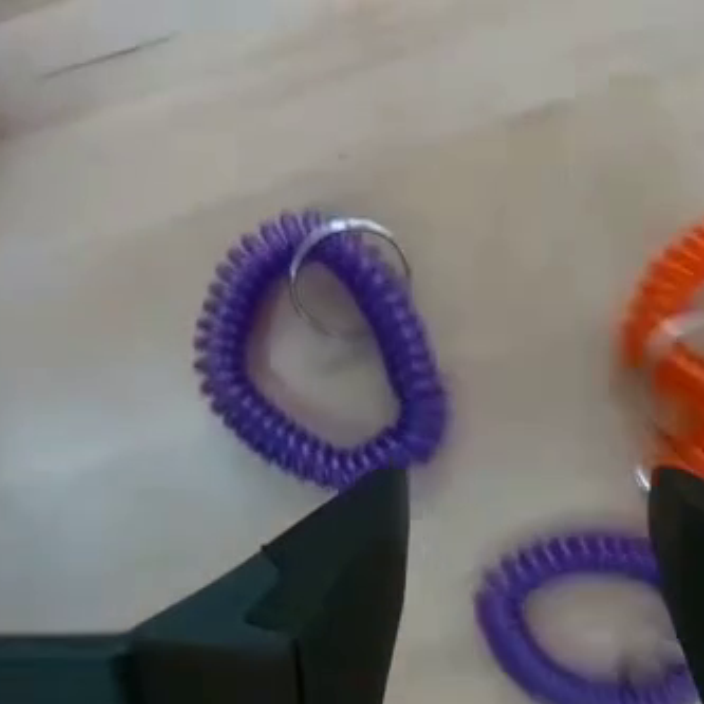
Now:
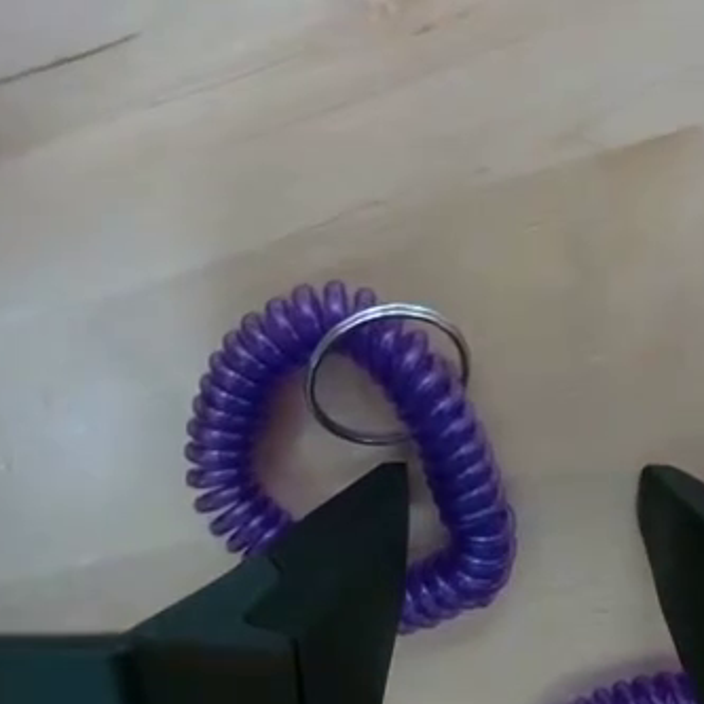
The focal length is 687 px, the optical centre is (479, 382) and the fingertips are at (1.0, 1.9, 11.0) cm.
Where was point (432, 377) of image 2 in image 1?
[383, 278]
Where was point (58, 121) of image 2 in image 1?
[110, 97]
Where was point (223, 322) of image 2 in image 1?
[226, 243]
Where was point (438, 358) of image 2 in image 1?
[387, 263]
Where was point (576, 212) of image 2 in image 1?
[492, 160]
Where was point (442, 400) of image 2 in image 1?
[391, 295]
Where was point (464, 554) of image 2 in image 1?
[410, 419]
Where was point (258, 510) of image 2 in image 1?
[248, 392]
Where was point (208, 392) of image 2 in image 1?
[213, 298]
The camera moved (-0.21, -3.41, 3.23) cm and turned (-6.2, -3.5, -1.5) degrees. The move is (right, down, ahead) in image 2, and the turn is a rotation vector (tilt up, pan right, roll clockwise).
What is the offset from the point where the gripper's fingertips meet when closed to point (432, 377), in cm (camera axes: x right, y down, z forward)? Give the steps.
Match in image 1: (383, 278)
Lens distortion: small
Corrected for the turn = (383, 278) rotated by (6.2, 3.5, 1.5) degrees = (428, 199)
Shift in y = 199 - 377 = -178 px
Pixels from centre = 199 - 382 = -183 px
Depth = (focal length · move down - pixels from centre · move ahead) / shift = (687 · (-3.41) - (-183) · 3.23) / (-178) = (-2342.67 - (-591.09)) / (-178) = -1751.58 / (-178) = 9.8 cm
Right of the camera = (x - centre x) · depth / focal length = (432 - 479) · 9.8 / 687 = -0.7 cm
Down from the camera = (y - centre y) · depth / focal length = (377 - 382) · 9.8 / 687 = -0.1 cm
From the fingertips = (right, down, depth) - fingertips = (-0.7, -0.1, 9.8) - (1.0, 1.9, 11.0) = (-1.7, -2.0, -1.2) cm
Between the fingers? no
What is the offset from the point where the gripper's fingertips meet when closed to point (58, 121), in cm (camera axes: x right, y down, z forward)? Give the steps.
Match in image 1: (110, 97)
Lens distortion: small
Corrected for the turn = (110, 97) rotated by (6.2, 3.5, 1.5) degrees = (153, 6)
Shift in y = 6 - 121 = -115 px
Pixels from centre = 6 - 382 = -376 px
Depth = (focal length · move down - pixels from centre · move ahead) / shift = (687 · (-3.41) - (-376) · 3.23) / (-115) = (-2342.67 - (-1214.48)) / (-115) = -1128.19 / (-115) = 9.8 cm
Right of the camera = (x - centre x) · depth / focal length = (58 - 479) · 9.8 / 687 = -6.0 cm
Down from the camera = (y - centre y) · depth / focal length = (121 - 382) · 9.8 / 687 = -3.7 cm
From the fingertips = (right, down, depth) - fingertips = (-6.0, -3.7, 9.8) - (1.0, 1.9, 11.0) = (-7.0, -5.6, -1.2) cm
Between the fingers? no
